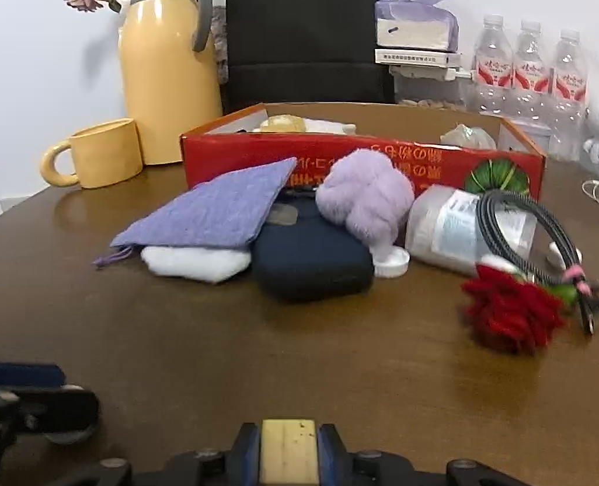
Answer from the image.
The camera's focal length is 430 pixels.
**Question:** How far away from the viewer does the purple pouch located at (217, 212) sit? (Unit: mm)
**Answer:** About 308 millimeters.

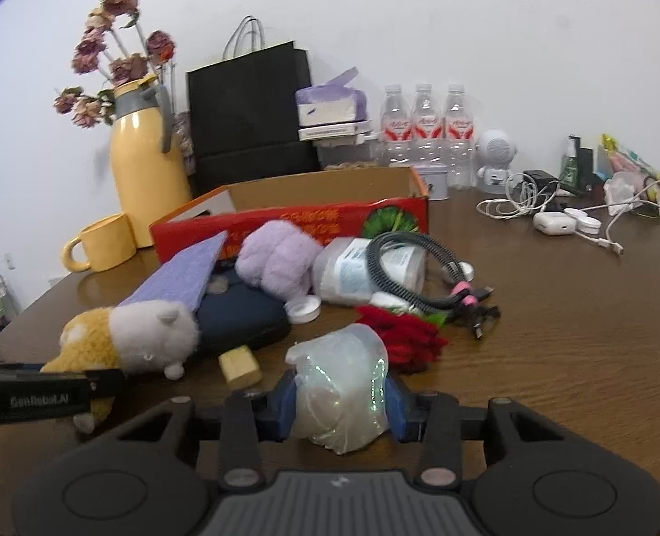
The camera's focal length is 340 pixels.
**Question:** How far away from the viewer does point (55, 270) sit? (Unit: mm)
**Answer:** About 978 millimeters.

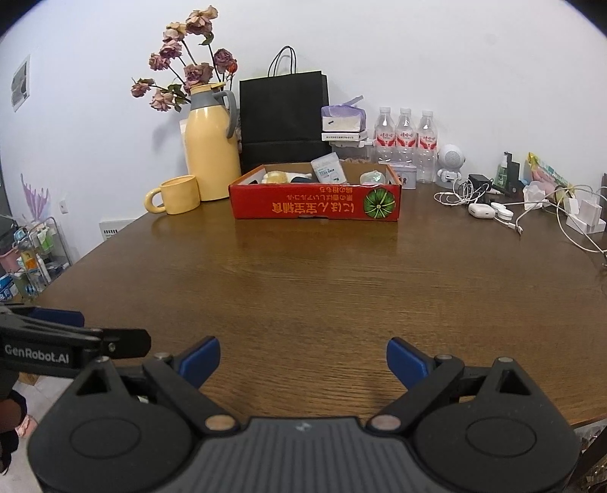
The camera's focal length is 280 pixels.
**Question:** How far away from the viewer does point (443, 60) sit? (Unit: mm)
**Answer:** About 564 millimeters.

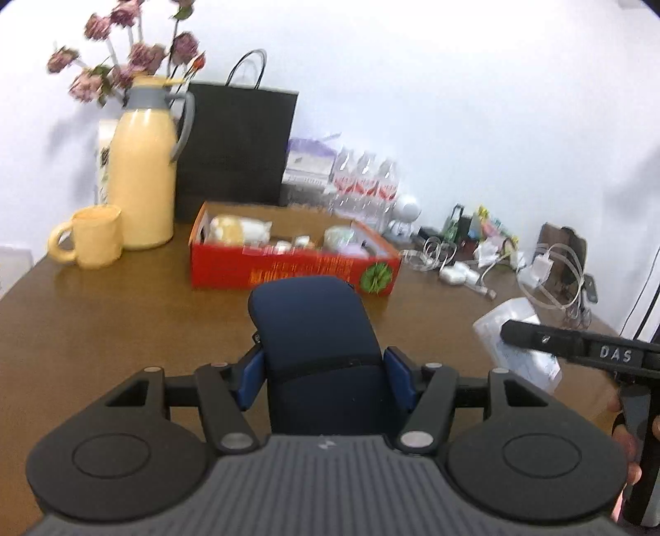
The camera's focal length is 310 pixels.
**Question:** How far away from the viewer does point (307, 375) sit? (Unit: mm)
**Answer:** About 123 millimeters.

